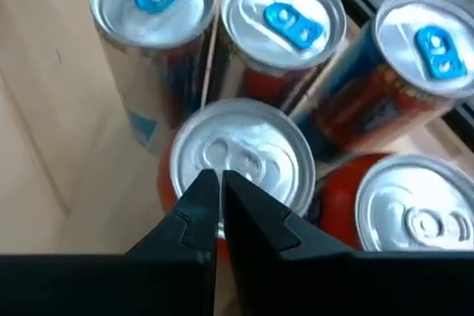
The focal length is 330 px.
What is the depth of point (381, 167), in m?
0.127
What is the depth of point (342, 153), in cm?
19.6
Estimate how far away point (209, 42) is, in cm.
14.8
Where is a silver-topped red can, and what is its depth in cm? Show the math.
Pixel: (243, 158)
Edge pixels: (173, 142), (314, 163)
Span in pixels = sqrt((314 - 173)**2 + (163 - 142)**2) = 143 px
Actual span ~ 5.3 cm
Depth = focal length * actual span / span in pixels = 330 * 5.3 / 143 = 12.2 cm
